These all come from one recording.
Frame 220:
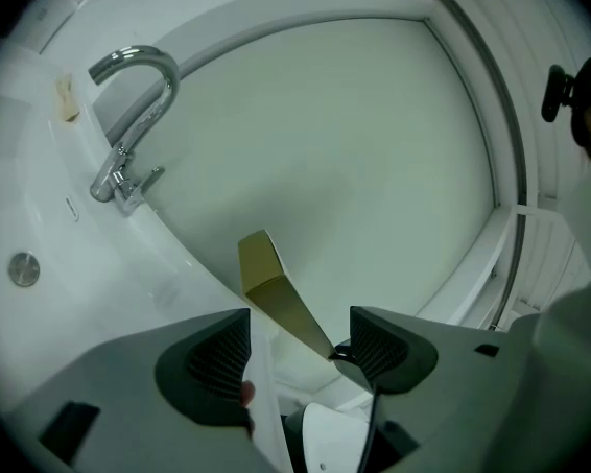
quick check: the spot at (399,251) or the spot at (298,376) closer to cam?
the spot at (399,251)
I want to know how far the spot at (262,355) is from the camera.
~31.9 cm
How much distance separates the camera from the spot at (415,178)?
~50.3 cm
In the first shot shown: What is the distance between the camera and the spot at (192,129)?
~34.0 cm
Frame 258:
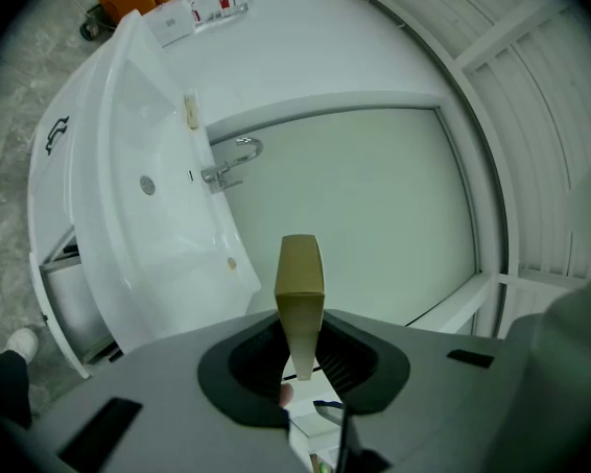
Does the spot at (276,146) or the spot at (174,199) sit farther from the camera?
the spot at (276,146)
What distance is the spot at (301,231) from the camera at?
~79.0 cm
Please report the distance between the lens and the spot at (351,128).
~76.7 cm
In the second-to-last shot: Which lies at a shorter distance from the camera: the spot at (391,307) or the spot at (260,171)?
the spot at (260,171)
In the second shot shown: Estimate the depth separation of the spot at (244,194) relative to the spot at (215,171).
~22.1 cm
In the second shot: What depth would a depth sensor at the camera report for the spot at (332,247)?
~80.9 cm
